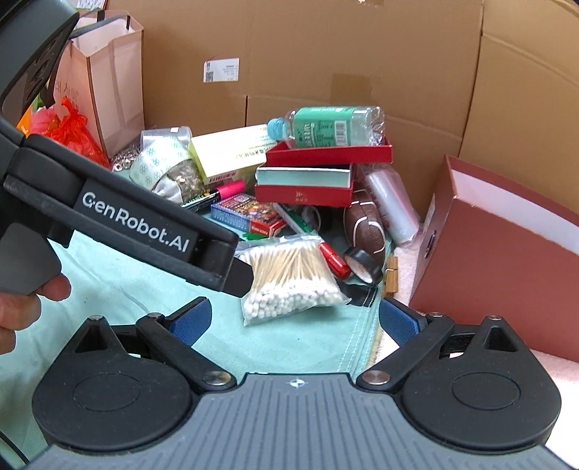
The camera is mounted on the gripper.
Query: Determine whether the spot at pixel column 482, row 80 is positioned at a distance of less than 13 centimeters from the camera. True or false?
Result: false
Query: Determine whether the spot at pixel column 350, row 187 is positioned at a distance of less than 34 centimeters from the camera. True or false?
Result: true
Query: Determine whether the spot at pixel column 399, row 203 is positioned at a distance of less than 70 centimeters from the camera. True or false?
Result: true
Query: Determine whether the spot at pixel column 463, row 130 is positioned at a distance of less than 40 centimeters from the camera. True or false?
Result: true
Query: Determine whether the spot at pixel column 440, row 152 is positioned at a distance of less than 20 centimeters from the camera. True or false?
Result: false
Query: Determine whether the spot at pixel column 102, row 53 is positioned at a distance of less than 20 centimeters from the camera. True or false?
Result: false
